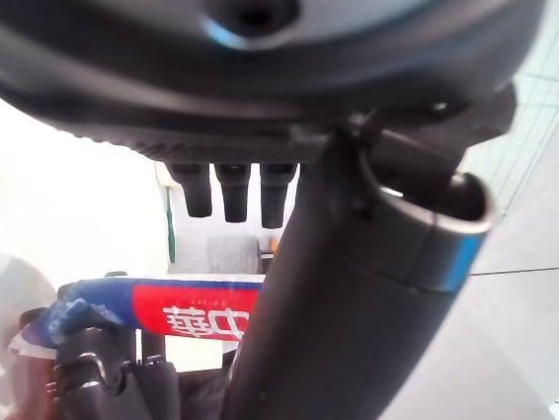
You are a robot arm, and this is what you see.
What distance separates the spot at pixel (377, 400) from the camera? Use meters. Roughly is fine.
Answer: The camera is 0.06 m from the spot at pixel (377, 400).
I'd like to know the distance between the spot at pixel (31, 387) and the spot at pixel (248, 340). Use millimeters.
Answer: They're about 199 mm apart.
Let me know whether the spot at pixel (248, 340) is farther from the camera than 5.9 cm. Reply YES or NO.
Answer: YES
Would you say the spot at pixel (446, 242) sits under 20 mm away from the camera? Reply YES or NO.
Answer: NO
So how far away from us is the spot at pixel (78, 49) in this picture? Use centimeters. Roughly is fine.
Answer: Close to 4 cm.
